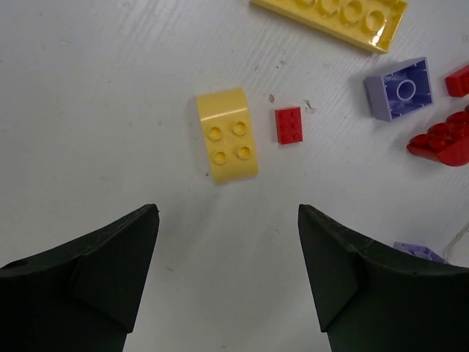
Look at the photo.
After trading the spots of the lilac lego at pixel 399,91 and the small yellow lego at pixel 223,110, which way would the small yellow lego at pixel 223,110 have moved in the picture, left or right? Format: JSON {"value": "right"}
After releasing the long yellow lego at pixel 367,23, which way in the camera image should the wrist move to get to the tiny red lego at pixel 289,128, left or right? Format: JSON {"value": "left"}
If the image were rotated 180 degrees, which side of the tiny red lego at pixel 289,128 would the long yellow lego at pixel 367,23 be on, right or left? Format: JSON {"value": "left"}
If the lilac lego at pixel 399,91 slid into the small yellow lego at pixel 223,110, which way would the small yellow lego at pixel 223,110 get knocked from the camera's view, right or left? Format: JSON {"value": "left"}
